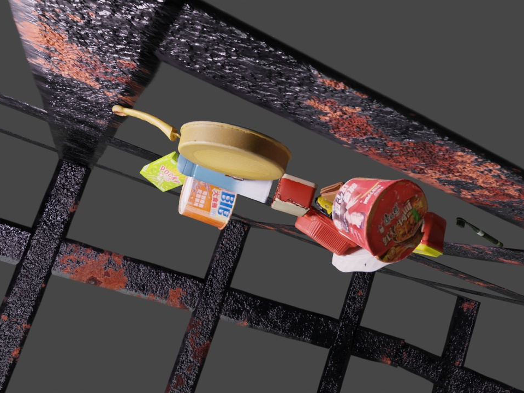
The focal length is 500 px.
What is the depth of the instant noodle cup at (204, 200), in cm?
123.2
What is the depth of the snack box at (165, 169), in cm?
131.5
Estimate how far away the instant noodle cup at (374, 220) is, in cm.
83.7
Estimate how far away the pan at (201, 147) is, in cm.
90.0
